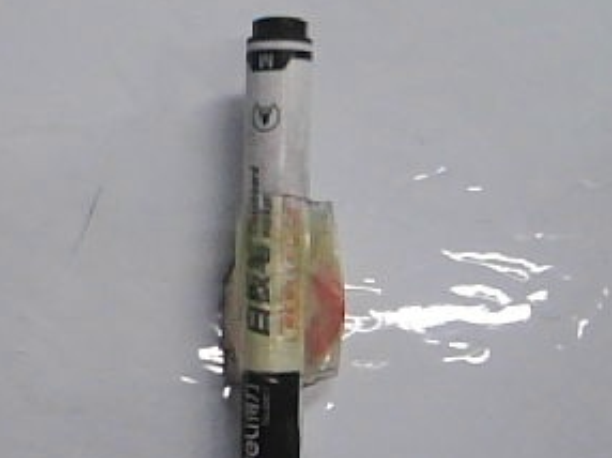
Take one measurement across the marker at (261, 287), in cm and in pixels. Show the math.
Real size ≈ 1.6 cm
Endpoints: (234, 287), (302, 289)
Apparent size = sqrt((302 - 234)^2 + (289 - 287)^2) = 68 px
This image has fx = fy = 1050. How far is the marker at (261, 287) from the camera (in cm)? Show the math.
Distance = focal length * real size / apparent size = 1050 * 1.6 / 68 = 24.7 cm
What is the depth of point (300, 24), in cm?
23.1
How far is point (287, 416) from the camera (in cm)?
24.2
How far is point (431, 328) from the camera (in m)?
0.269
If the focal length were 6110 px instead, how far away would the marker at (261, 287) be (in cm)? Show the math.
Distance = focal length * real size / apparent size = 6110 * 1.6 / 68 = 143.8 cm
